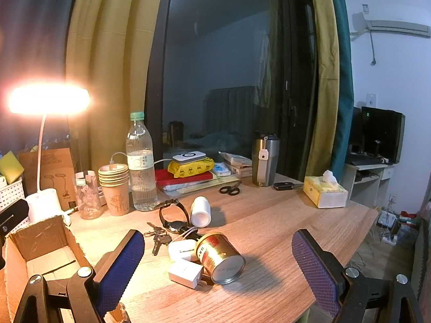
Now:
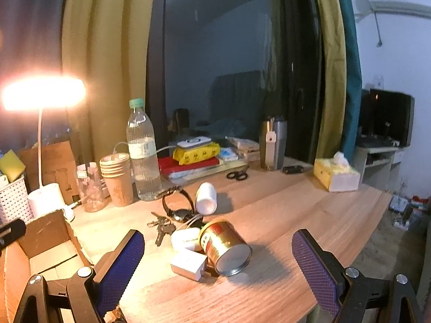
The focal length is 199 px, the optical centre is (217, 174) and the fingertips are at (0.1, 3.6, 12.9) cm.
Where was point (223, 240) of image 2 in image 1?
[218, 251]
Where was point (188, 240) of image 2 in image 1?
[184, 250]
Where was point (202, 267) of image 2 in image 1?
[199, 276]
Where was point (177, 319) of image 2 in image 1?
out of view
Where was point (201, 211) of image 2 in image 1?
[196, 224]
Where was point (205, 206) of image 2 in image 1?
[200, 219]
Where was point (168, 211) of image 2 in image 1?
[164, 222]
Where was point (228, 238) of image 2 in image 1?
[224, 249]
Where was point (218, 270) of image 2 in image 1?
[213, 279]
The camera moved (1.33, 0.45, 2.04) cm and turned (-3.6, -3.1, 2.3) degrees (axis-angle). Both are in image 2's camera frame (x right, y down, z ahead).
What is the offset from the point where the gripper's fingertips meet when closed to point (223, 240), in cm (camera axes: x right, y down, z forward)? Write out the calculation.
In image 1: (218, 251)
Lens distortion: small
With the camera's turn undone = (218, 251) rotated by (3.6, 3.1, -2.3) degrees = (231, 237)
Parallax in x = 231 - 223 = 8 px, too small to triangulate
Depth ~ 24.2 cm
Right of the camera ~ 0.7 cm
Down from the camera ~ 8.2 cm
Offset = (right, down, depth) - fingertips = (0.7, 8.2, 24.2) - (0.1, 3.6, 12.9) = (0.6, 4.6, 11.3) cm
Is that point where the fingertips would close? no
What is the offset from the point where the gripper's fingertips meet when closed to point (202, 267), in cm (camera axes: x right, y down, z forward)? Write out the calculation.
In image 1: (199, 276)
Lens distortion: too large to triangulate
Depth ~ 24.8 cm
Right of the camera ~ -2.0 cm
Down from the camera ~ 12.6 cm
Offset = (right, down, depth) - fingertips = (-2.0, 12.6, 24.8) - (0.1, 3.6, 12.9) = (-2.1, 9.0, 11.9) cm
Is that point where the fingertips would close? no
